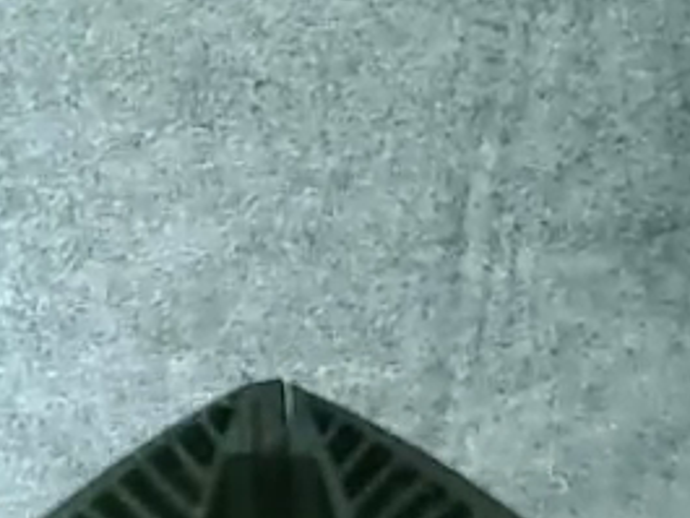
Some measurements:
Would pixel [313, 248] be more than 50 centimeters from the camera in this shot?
No
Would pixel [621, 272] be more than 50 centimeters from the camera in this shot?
No
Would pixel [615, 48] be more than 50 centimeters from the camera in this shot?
No
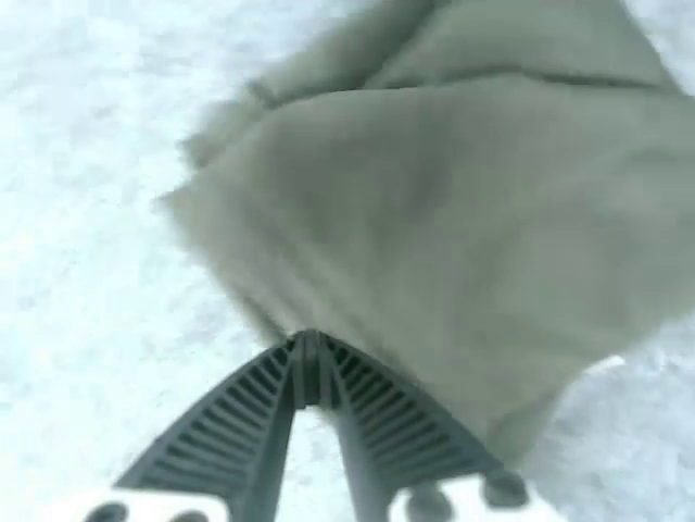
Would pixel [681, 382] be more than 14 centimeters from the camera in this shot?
Yes
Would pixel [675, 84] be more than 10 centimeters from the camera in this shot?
Yes
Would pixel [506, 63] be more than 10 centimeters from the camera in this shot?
Yes
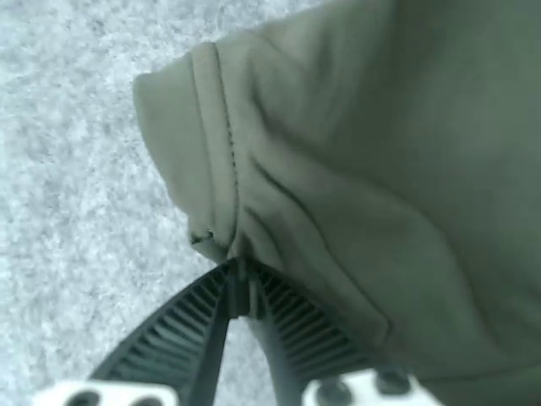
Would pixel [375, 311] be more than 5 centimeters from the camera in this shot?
Yes
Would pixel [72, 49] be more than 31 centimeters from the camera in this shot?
No
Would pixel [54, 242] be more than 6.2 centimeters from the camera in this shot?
Yes
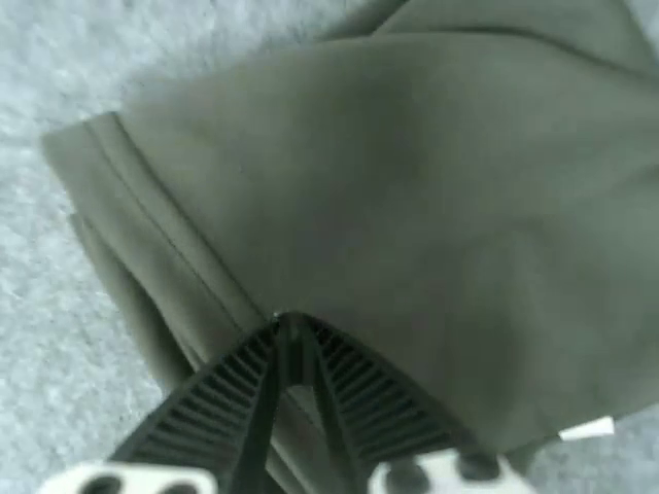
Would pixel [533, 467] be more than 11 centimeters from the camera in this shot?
Yes
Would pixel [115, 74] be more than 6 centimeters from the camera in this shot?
Yes
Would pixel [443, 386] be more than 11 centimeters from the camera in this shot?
Yes
